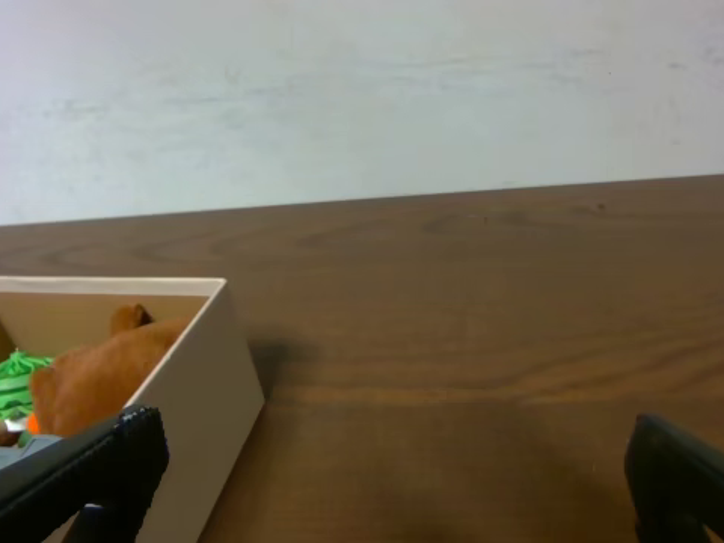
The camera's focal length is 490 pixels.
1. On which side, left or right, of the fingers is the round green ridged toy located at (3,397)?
Left
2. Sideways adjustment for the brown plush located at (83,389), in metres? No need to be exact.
Left 0.16 m
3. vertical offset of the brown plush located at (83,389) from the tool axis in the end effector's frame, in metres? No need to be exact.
Down 0.09 m
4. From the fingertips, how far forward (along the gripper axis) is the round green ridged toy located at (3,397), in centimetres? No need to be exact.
17 cm
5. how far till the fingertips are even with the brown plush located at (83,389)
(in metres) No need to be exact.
0.13 m
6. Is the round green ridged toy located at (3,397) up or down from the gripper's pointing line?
Down
